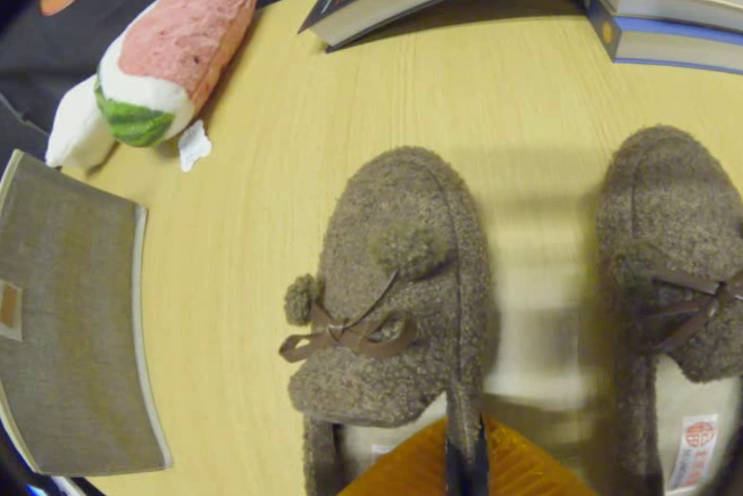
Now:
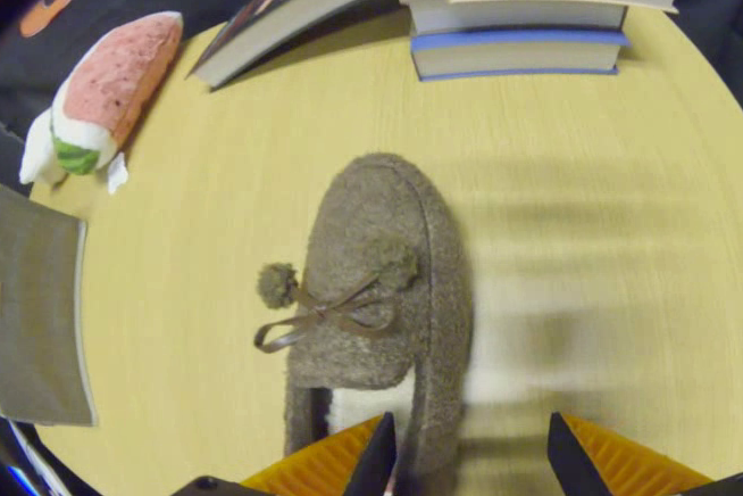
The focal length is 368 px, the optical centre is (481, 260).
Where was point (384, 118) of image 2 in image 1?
[598, 97]
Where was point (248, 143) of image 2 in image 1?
[413, 109]
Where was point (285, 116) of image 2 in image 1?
[461, 81]
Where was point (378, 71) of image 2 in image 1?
[563, 46]
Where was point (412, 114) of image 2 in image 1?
[627, 96]
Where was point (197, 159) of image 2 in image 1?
[326, 126]
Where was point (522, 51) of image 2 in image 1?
[708, 50]
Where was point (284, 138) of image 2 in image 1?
[471, 105]
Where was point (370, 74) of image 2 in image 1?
[555, 48]
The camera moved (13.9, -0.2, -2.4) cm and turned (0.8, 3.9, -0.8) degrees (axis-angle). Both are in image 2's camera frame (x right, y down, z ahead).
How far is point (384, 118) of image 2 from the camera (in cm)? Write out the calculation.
Same point in image 1: (598, 97)
Lens distortion: too large to triangulate
Estimated depth ≈ 24.9 cm
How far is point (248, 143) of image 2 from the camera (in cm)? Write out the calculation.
Same point in image 1: (413, 109)
Lens distortion: too large to triangulate
Estimated depth ≈ 25.2 cm
